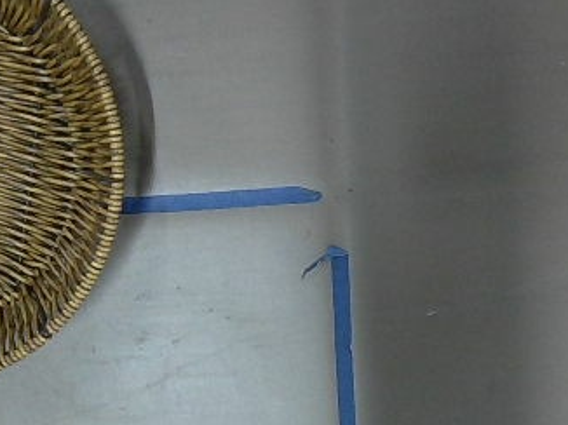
- How far does the surface at (40, 147) sit from the surface at (331, 114)?
- 16.6cm
- Please determine how far apart the surface at (256, 310) and the surface at (87, 60) are.
- 17.0cm
- How far away from the viewer does the surface at (331, 114) sit?
- 46.3cm
- What's the camera's distance to the surface at (27, 84)?
- 46.6cm
